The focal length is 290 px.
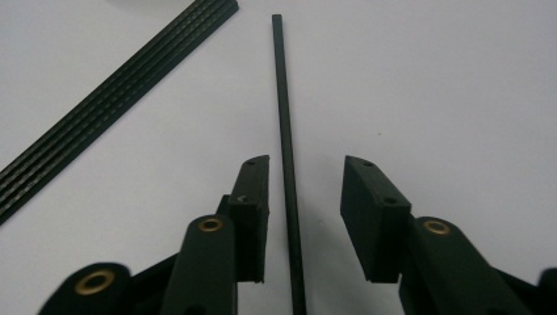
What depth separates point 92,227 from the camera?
12.8 cm

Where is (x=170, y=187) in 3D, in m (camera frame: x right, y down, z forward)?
(-0.051, 0.014, 0.135)

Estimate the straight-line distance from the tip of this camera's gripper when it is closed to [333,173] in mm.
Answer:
27

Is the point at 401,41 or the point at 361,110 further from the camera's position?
the point at 401,41

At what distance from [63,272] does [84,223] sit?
2.1 cm

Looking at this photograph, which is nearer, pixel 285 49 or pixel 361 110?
pixel 361 110

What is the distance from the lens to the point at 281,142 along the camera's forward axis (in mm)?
141

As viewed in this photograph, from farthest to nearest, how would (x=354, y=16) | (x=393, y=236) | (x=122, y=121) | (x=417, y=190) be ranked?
(x=354, y=16), (x=122, y=121), (x=417, y=190), (x=393, y=236)

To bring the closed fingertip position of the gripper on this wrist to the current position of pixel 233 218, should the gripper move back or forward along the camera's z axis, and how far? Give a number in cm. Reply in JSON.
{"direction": "back", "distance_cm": 4.1}

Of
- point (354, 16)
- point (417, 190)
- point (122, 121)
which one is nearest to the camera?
point (417, 190)

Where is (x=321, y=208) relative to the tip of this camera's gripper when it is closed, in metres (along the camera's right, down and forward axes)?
(0.010, 0.016, 0.015)

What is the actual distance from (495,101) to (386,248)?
0.126m

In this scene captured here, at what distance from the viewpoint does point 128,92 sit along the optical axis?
0.512 feet

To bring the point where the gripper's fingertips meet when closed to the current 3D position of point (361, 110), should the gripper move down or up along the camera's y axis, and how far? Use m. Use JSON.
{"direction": "up", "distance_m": 0.031}

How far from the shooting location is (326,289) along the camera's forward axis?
0.113m

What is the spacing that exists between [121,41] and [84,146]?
0.076m

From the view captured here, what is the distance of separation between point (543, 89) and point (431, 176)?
83 mm

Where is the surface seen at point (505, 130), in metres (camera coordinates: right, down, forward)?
(0.112, -0.013, 0.140)

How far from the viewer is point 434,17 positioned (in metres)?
0.176

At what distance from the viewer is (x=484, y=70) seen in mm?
156

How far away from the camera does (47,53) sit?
0.583 ft

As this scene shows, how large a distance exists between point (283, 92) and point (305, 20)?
0.060 metres

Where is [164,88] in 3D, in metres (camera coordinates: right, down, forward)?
(-0.064, -0.039, 0.161)

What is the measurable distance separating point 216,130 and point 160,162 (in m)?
0.031

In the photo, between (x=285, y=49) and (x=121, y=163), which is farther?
(x=285, y=49)

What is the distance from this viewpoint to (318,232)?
0.402ft

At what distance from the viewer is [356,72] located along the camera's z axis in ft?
0.522
